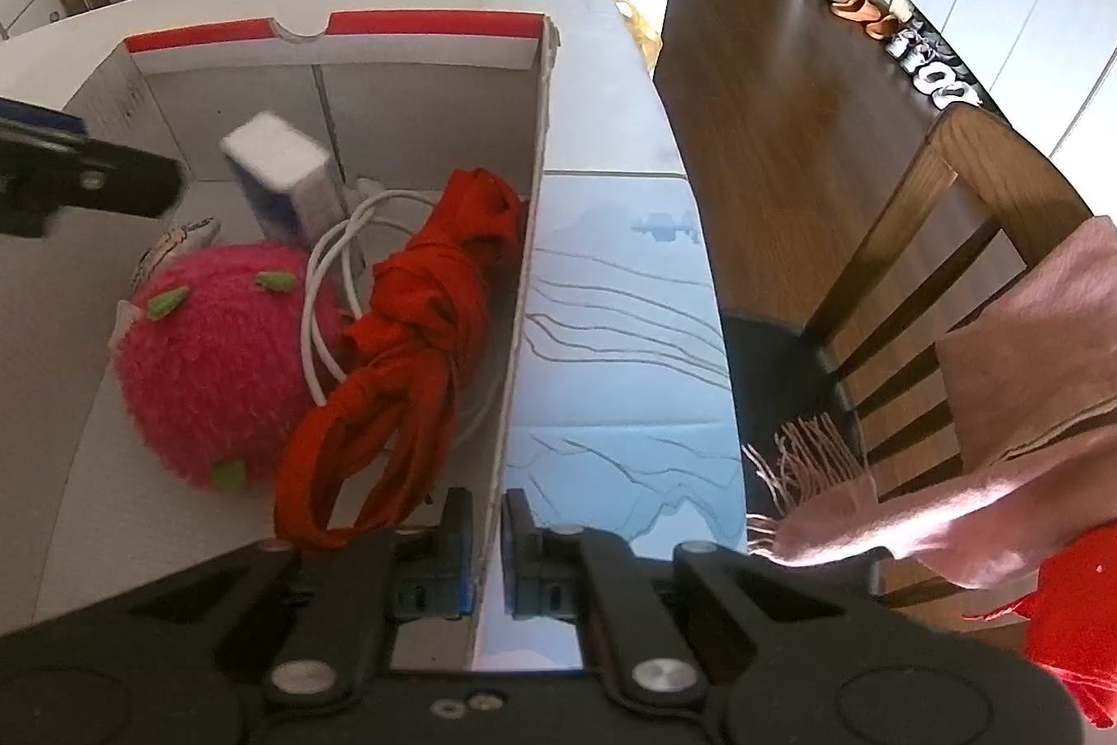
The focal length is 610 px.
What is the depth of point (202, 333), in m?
0.183
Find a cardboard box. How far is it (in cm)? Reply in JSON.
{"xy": [18, 503], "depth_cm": 19.5}
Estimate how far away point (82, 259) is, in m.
0.232
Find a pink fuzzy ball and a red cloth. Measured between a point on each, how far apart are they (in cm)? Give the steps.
Pink fuzzy ball: at (210, 373), depth ≈ 18.3 cm
Red cloth: at (416, 347), depth ≈ 19.3 cm
Difference across the image ≈ 6.7 cm
Depth difference = 19.3 - 18.3 = 1.0 cm
Straight-line distance = √(difference across the image² + depth difference²) = √(6.7² + 1.0²) = 6.8 cm
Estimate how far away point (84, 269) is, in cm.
23.5
